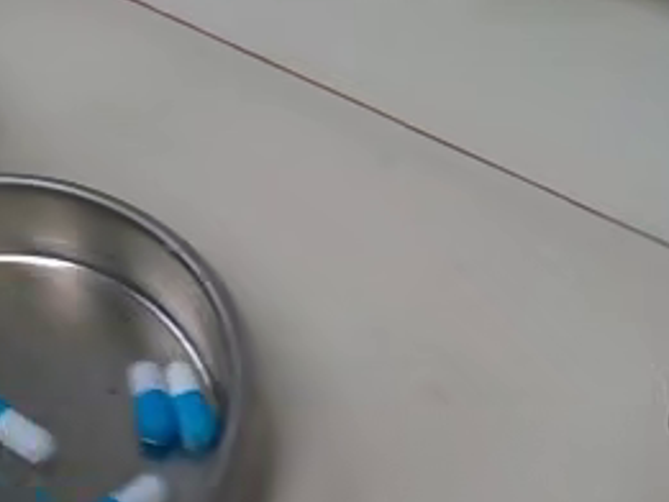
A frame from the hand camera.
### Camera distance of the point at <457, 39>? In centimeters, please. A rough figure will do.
34 cm

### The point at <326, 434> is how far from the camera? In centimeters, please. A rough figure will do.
21 cm

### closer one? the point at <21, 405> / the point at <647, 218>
the point at <21, 405>

